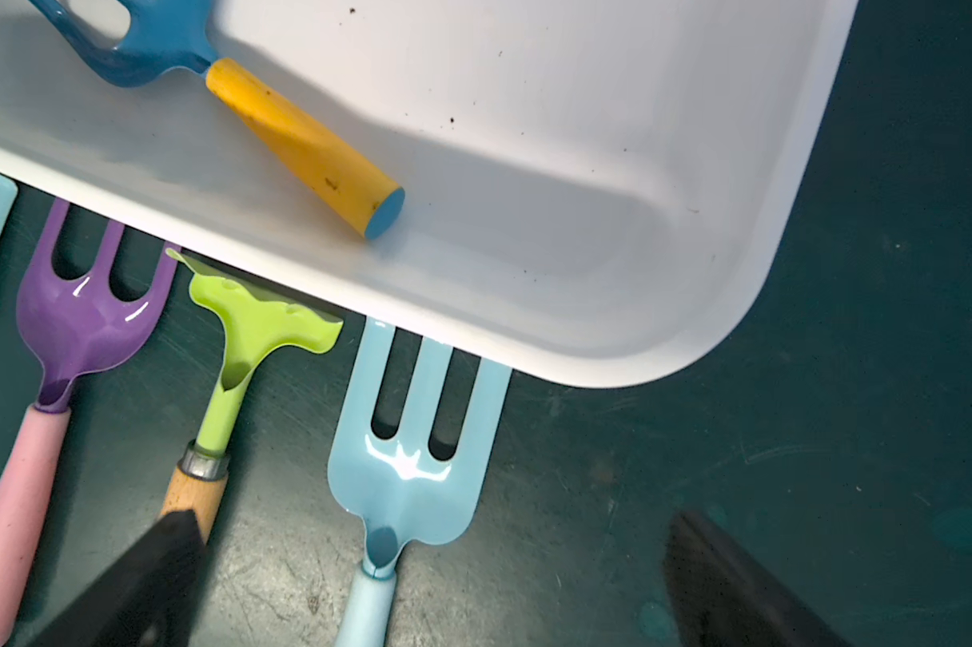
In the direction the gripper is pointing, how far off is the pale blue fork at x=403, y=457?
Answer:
0.107 meters
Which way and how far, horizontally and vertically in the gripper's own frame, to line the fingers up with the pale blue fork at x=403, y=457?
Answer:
0.008 meters left, then 0.087 meters down
